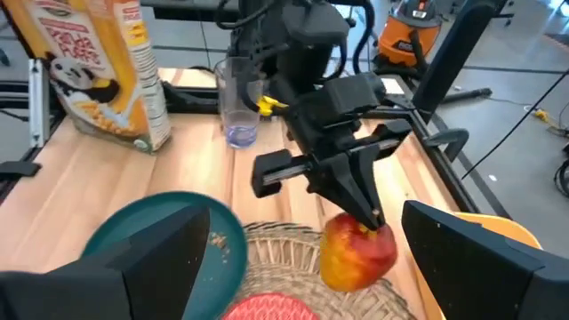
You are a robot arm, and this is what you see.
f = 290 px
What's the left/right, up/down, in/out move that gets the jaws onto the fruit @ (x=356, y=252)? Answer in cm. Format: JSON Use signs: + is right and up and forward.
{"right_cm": 5.7, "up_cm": -11.5, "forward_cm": 12.2}
